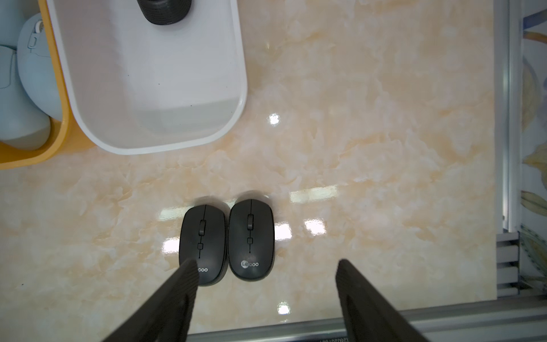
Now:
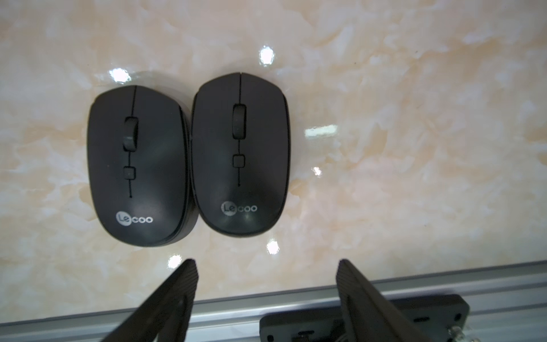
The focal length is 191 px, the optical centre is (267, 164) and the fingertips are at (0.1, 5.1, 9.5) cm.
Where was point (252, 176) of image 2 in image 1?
[256, 248]
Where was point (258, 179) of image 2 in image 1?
[259, 249]
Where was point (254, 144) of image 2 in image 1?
[257, 232]
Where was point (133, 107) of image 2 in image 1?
[204, 215]
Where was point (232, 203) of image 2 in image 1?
[246, 261]
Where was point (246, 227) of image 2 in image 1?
[253, 274]
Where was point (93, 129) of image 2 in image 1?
[184, 225]
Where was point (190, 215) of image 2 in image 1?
[224, 268]
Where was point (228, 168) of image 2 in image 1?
[245, 243]
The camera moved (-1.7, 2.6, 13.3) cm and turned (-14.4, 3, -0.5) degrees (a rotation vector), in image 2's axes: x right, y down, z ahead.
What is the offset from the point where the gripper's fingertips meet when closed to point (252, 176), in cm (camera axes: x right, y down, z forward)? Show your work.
Match in image 1: (256, 248)
Lens distortion: small, but non-square pixels can throw off triangulation
Estimated depth ≈ 10.6 cm
Right of the camera = (x - centre x) · depth / focal length = (252 - 267) · 10.6 / 191 = -0.8 cm
Down from the camera = (y - centre y) · depth / focal length = (176 - 164) · 10.6 / 191 = 0.7 cm
Offset = (right, down, depth) - fingertips = (-0.8, 0.7, 10.6) - (0.1, 5.1, 9.5) = (-0.9, -4.4, 1.1) cm
Is that point where the fingertips would close? no
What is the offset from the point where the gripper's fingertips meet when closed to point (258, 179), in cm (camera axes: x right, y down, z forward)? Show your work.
Match in image 1: (259, 249)
Lens distortion: small, but non-square pixels can throw off triangulation
Estimated depth ≈ 10.6 cm
Right of the camera = (x - centre x) · depth / focal length = (258 - 267) · 10.6 / 191 = -0.5 cm
Down from the camera = (y - centre y) · depth / focal length = (179 - 164) · 10.6 / 191 = 0.8 cm
Offset = (right, down, depth) - fingertips = (-0.5, 0.8, 10.6) - (0.1, 5.1, 9.5) = (-0.6, -4.3, 1.1) cm
Is that point where the fingertips would close? no
